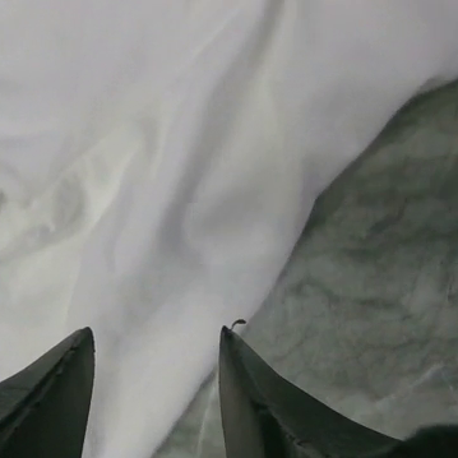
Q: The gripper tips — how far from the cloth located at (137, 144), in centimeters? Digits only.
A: 8.4
